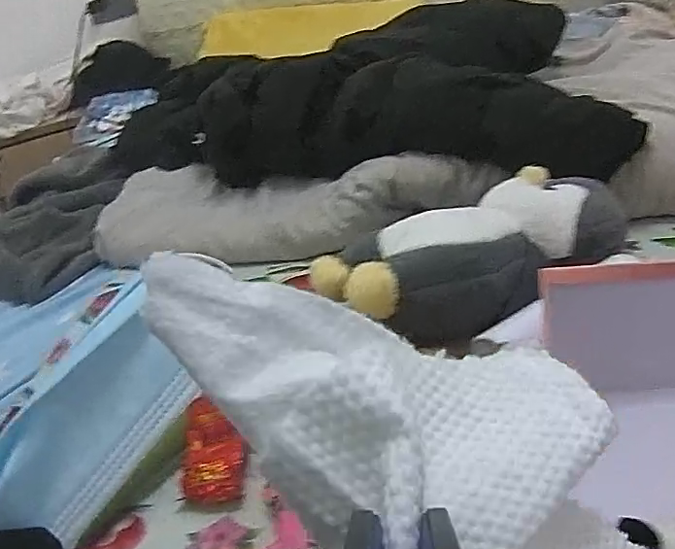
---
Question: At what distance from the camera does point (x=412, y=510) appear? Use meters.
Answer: 0.137 m

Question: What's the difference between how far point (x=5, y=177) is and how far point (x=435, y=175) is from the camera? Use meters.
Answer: 1.128 m

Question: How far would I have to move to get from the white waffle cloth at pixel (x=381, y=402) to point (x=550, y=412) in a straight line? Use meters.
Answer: 0.042 m

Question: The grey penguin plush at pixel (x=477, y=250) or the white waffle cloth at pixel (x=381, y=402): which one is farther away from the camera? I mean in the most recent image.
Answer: the grey penguin plush

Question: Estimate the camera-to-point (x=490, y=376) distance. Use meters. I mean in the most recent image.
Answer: 0.174 m

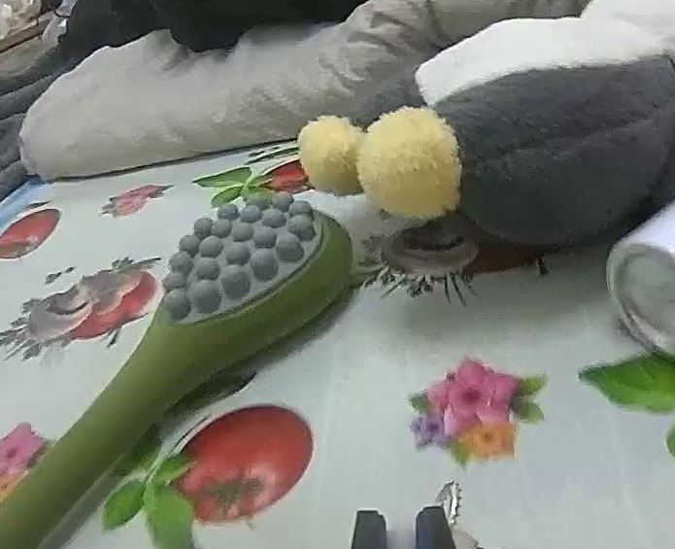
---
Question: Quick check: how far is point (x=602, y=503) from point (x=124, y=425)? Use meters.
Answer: 0.220 m

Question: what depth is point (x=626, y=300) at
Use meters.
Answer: 0.304 m

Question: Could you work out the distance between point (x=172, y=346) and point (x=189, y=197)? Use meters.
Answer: 0.208 m

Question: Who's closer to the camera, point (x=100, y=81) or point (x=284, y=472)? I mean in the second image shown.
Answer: point (x=284, y=472)

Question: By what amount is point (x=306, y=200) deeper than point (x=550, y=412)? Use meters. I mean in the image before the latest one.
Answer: 0.769 m

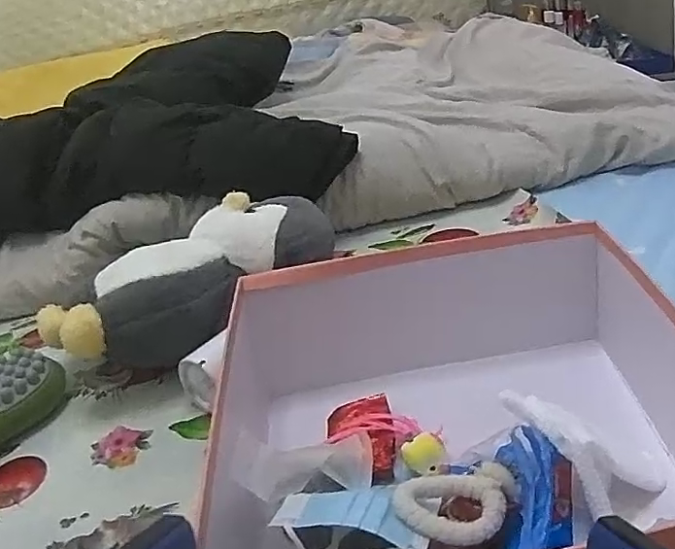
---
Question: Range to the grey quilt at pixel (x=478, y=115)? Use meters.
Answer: 1.053 m

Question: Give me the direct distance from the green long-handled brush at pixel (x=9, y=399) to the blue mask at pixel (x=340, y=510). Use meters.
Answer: 0.393 m

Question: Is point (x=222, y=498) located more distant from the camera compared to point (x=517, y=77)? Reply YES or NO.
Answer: NO

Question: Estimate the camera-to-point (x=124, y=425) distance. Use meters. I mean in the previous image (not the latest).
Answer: 0.332 m

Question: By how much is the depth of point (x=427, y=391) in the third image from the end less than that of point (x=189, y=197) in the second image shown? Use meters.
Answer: 0.366 m

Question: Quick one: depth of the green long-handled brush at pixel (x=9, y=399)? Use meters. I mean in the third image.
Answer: 0.640 m

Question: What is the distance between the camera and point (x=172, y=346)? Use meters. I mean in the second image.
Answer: 0.350 m

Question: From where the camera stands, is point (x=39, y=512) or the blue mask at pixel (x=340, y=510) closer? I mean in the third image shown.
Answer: the blue mask at pixel (x=340, y=510)

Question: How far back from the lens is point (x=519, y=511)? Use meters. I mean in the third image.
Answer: 0.405 m

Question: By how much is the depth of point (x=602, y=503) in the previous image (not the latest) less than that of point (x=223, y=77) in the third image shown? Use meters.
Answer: 0.881 m

